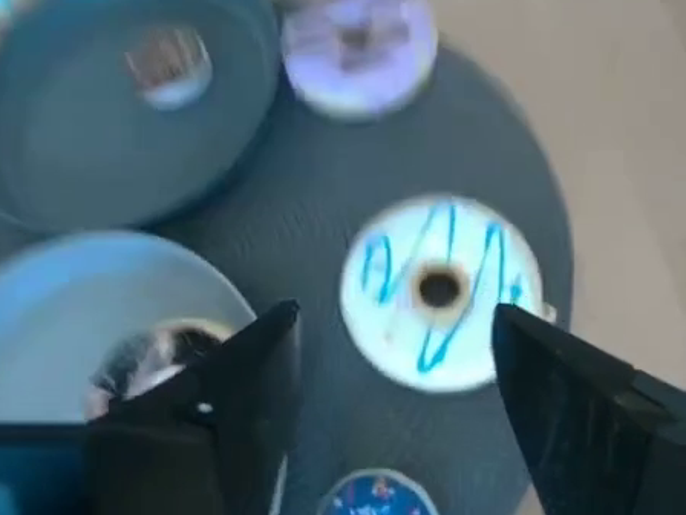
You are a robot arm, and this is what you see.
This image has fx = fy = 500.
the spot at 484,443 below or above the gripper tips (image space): below
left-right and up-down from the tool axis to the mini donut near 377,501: left by 0.1 in; down by 3.8 in
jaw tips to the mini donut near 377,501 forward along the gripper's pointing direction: 1.8 in
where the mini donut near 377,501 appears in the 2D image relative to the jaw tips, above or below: below
